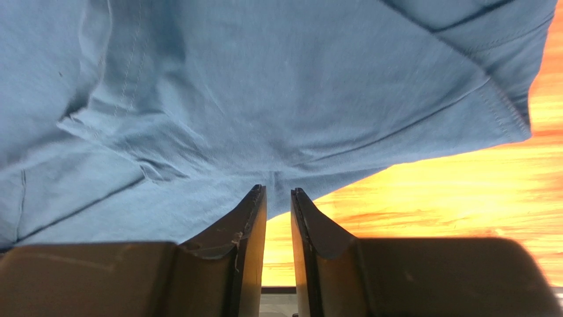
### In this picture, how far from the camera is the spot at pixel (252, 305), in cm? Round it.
~9 cm.

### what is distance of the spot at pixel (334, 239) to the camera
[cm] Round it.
~8 cm.

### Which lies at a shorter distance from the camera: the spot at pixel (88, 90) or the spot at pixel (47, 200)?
The spot at pixel (88, 90).

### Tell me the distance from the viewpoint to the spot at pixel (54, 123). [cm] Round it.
~22 cm.

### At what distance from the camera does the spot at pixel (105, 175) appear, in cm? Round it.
~26 cm.

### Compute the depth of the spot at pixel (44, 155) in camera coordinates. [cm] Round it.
~24 cm.

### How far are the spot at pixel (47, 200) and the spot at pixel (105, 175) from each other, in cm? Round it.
~9 cm.

